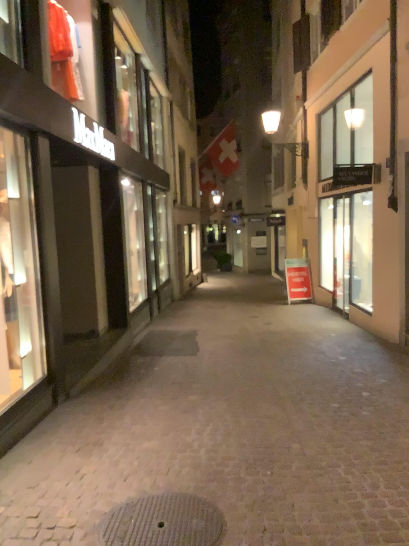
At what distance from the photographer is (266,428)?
12.6ft

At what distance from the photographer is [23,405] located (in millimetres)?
3820

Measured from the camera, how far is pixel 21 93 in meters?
3.75

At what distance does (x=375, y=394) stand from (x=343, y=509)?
6.69ft

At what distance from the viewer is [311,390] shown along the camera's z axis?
15.6 ft

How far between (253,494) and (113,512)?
86 centimetres

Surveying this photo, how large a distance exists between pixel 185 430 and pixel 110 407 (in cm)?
92

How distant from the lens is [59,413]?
13.7 ft

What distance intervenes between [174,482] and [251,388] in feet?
6.58

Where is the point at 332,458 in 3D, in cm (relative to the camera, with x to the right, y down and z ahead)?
(93, 138, 330)

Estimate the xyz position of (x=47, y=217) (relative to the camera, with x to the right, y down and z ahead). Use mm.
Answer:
(-1505, -474, 4398)

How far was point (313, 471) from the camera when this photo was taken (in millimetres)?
3131

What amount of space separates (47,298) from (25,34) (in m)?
2.43

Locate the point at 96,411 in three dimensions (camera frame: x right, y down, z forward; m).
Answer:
(-1.00, 1.34, 4.26)

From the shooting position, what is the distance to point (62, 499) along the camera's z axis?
2.83 metres

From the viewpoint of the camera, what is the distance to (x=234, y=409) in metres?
4.29

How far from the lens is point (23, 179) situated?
4098 millimetres
